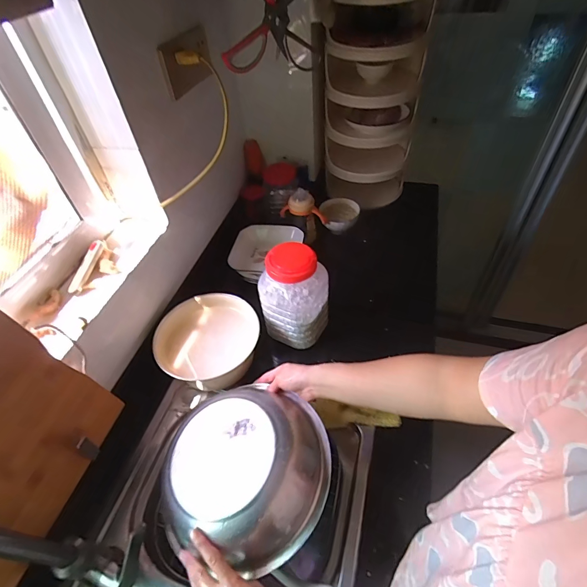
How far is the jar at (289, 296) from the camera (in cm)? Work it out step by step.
Opposite edges: (295, 242), (292, 347)
Real span ≈ 21.3 cm
Apparent span = sqrt((295 - 292)^2 + (347 - 242)^2) = 105 px
Focal length ≈ 370 px
Depth = focal length * real span / apparent span = 370 * 21.3 / 105 = 75.1 cm
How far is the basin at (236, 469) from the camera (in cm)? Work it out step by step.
Opposite edges: (246, 385), (246, 579)
Real span ≈ 29.6 cm
Apparent span = 579 - 385 = 194 px
Depth = focal length * real span / apparent span = 370 * 29.6 / 194 = 56.5 cm
